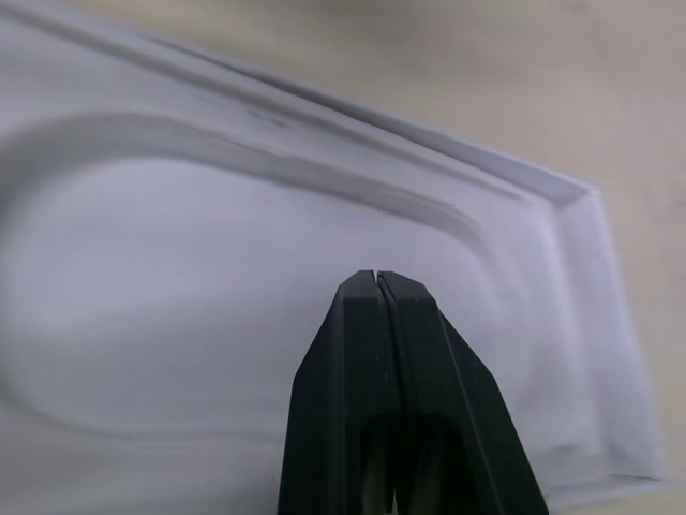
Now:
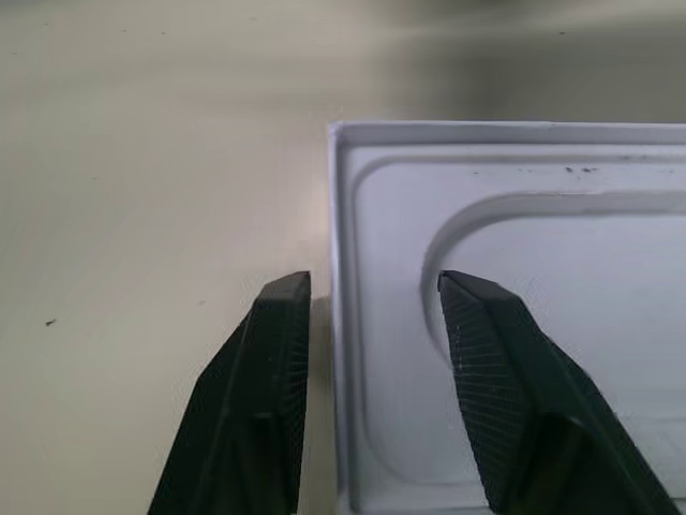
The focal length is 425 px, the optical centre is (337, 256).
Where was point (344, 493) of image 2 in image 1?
out of view
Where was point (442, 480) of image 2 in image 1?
out of view
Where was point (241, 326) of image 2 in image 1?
on the gripper
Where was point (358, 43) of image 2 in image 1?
out of view
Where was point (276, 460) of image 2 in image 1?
on the gripper
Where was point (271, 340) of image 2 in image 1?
on the gripper
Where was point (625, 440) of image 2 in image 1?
on the gripper
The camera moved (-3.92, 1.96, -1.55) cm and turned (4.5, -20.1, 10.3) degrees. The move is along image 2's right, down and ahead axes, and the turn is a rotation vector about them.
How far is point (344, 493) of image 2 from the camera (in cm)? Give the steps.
Same point in image 1: out of view, so can't triangulate
Depth ≈ 8.4 cm
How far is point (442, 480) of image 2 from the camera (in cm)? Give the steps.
Same point in image 1: out of view, so can't triangulate
Depth ≈ 8.7 cm
